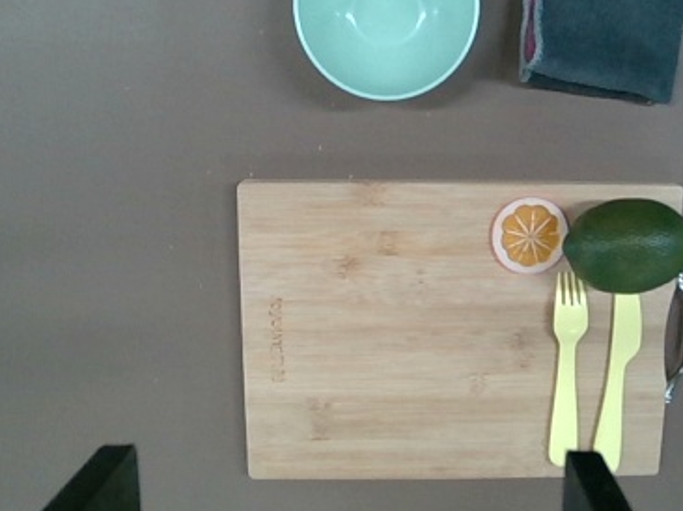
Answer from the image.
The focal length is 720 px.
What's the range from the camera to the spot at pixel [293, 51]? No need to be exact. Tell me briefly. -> Looks like 21 inches.
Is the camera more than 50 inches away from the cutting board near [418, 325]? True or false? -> false
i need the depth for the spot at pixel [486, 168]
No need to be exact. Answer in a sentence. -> It's 21 inches away.
